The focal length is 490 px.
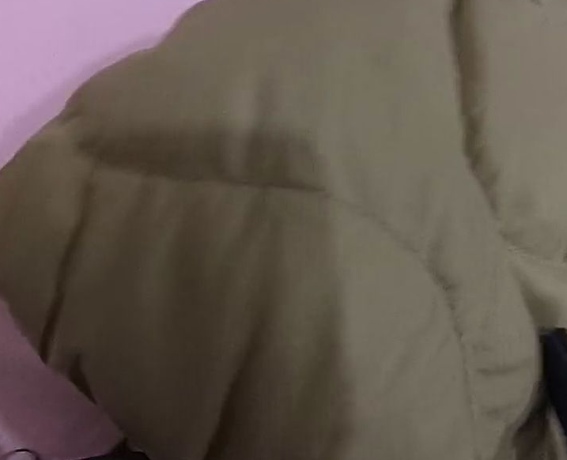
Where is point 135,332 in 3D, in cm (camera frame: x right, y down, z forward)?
(-2.3, 1.5, 7.0)

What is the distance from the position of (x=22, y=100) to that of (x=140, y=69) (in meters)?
0.077

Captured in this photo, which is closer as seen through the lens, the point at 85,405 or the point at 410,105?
the point at 410,105

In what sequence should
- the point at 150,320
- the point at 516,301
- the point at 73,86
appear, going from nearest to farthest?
the point at 150,320 < the point at 516,301 < the point at 73,86

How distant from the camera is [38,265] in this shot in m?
0.071

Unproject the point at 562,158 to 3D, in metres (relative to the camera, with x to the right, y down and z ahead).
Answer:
(0.067, -0.017, 0.103)

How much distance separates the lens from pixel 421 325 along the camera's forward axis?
0.252 feet

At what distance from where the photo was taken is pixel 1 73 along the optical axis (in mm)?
128

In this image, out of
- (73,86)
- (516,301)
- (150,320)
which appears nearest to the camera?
(150,320)

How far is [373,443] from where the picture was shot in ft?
0.225

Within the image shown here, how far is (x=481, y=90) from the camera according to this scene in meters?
0.093

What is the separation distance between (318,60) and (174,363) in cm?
5.3

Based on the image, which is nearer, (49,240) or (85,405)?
(49,240)

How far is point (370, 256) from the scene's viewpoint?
0.074 metres

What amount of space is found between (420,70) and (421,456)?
2.78 inches

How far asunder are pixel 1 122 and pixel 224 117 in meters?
0.092

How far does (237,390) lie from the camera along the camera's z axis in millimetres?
69

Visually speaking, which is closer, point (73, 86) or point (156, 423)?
point (156, 423)

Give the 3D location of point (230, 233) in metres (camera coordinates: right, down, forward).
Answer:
(-0.008, 0.001, 0.071)

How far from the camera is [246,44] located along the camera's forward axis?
0.076 metres

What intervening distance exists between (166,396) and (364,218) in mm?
42

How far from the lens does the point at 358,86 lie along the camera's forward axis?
0.080 meters

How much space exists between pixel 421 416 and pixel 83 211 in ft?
0.207
